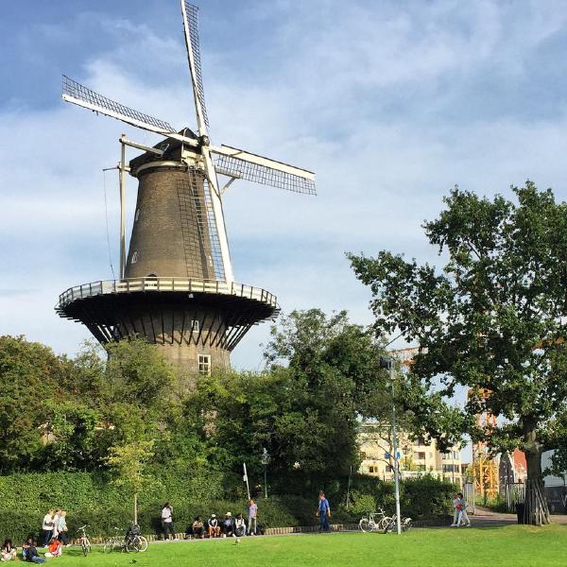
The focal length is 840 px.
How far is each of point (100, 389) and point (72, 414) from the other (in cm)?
345

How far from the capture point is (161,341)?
5184cm

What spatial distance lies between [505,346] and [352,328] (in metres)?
14.2

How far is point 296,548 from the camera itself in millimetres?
26391

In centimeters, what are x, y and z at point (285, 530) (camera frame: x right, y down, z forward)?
(10, 1086, 3700)

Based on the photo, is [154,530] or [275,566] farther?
[154,530]

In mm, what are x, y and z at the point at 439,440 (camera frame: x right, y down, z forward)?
(6296, 6334, 33906)

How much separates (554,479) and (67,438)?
3210 centimetres

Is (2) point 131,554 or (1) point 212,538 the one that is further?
(1) point 212,538

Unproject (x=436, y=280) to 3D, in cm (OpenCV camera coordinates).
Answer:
(665, -14, 3669)

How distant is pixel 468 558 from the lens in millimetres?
22656

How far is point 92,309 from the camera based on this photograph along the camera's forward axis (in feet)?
172

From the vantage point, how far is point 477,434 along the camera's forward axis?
109 ft

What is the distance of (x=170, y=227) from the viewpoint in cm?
5300

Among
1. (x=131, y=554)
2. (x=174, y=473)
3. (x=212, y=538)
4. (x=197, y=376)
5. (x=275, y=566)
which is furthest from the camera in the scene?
(x=197, y=376)

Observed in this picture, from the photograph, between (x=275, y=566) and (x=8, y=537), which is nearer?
(x=275, y=566)

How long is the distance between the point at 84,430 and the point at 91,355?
6.46 m

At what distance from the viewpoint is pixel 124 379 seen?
43.2 meters

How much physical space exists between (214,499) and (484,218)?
18.1 metres

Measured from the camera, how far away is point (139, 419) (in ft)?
130

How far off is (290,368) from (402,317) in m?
11.1

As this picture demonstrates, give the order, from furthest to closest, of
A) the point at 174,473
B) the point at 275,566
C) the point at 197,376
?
the point at 197,376 → the point at 174,473 → the point at 275,566

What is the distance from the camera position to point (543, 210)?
116ft
